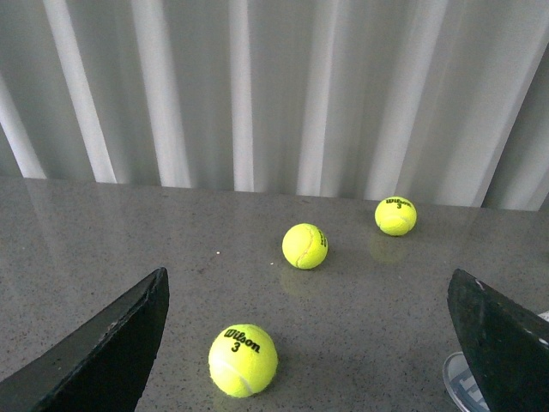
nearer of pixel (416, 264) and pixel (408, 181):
pixel (416, 264)
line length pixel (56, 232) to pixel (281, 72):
465 millimeters
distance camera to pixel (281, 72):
595 millimeters
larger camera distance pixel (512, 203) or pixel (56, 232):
pixel (512, 203)
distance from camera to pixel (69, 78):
596 millimeters
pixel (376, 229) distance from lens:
624 millimeters
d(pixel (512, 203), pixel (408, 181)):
234 millimeters
